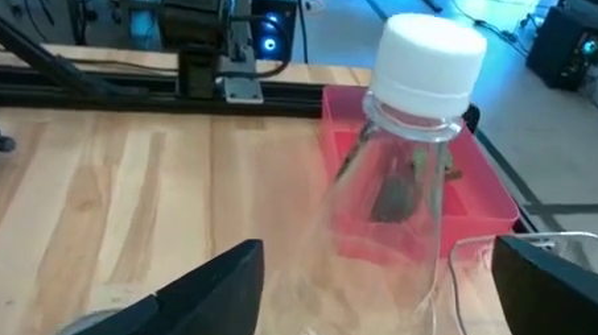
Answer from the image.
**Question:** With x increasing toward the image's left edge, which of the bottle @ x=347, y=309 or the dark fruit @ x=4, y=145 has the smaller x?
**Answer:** the bottle

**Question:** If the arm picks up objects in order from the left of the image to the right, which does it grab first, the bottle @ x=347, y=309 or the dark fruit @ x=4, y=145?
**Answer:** the dark fruit

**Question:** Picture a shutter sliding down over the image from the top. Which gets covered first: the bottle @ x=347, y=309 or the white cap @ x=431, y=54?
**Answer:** the white cap

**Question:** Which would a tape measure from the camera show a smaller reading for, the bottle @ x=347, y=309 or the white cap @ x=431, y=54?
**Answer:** the white cap

